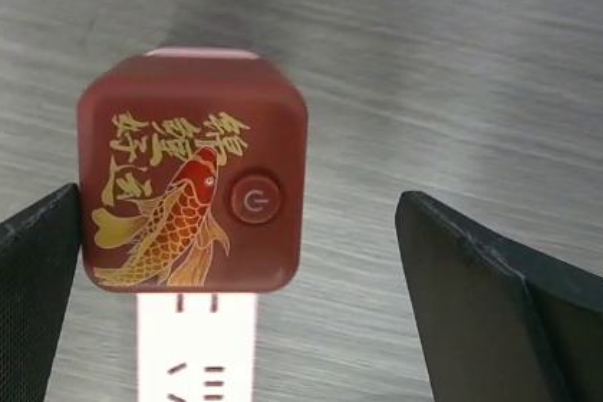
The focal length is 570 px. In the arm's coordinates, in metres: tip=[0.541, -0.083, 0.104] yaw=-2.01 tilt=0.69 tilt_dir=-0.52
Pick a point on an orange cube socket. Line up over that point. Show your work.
Orange cube socket: at (194, 135)
Going straight down, the gripper lands at: (245, 201)
Error right in the image ~ -0.012 m
Error up in the image ~ 0.020 m
Image right, in the arm's axes = (cos(yaw), sin(yaw)) = (cos(-2.01), sin(-2.01)) = (-0.425, -0.905)
Image up, in the arm's axes = (-sin(yaw), cos(yaw)) = (0.905, -0.425)
Move = error right * image right + error up * image up = -0.012 * (-0.425, -0.905) + 0.020 * (0.905, -0.425) = (0.023, 0.002) m
New position = tip + move = (0.541, -0.083) + (0.023, 0.002) = (0.564, -0.081) m
Length of the move = sqrt(0.023**2 + 0.002**2) = 0.023 m
Lined up to begin with (within 0.02 m)? 0.023 >= 0.02, so no
